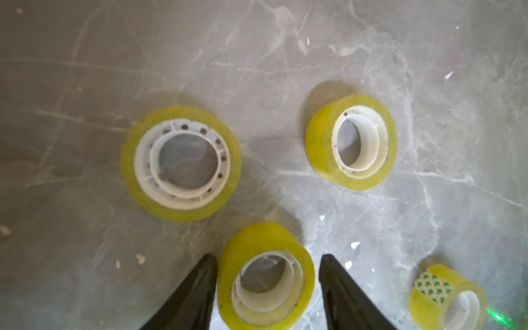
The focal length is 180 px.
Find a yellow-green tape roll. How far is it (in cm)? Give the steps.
Location: (358, 175)
Endpoints: (305, 142), (396, 142)
Apparent size = 396 − 305 = 91 px
Physical size ≈ 5.0 cm
Distance = focal length × physical size ÷ apparent size = 180 × 5.0 ÷ 91 = 9.9 cm
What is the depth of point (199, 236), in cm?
9.7
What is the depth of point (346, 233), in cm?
11.9
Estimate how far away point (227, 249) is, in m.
0.095
